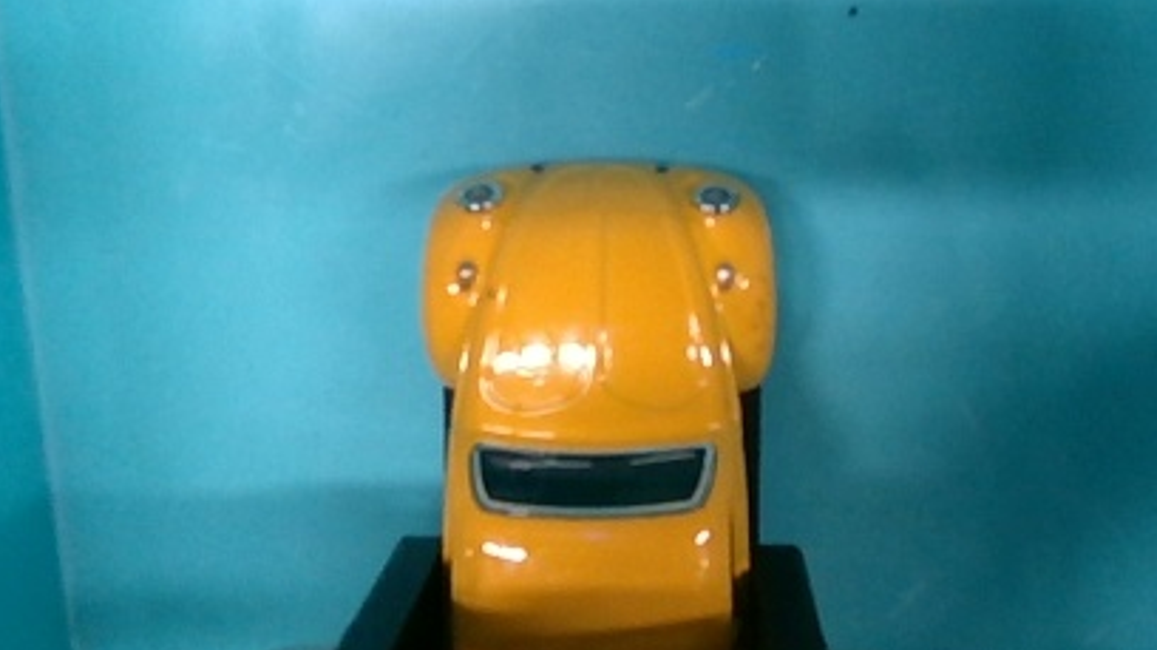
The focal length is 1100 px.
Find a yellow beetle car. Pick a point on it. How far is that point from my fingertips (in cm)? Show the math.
Where the fingertips would meet: pixel (597, 643), depth ≈ 16.4 cm
Yellow beetle car: pixel (596, 472), depth ≈ 13.3 cm
Ahead = object depth − fingertip depth = 13.3 − 16.4 = -3.1 cm
Right of the fingertips ≈ 0.2 cm
Down from the fingertips ≈ -3.3 cm
Total distance = √(ahead² + right² + down²) = √((-3.1)² + 0.2² + (-3.3)²) = 4.5 cm
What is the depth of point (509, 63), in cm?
16.5
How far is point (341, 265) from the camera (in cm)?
17.3
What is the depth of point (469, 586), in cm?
13.3
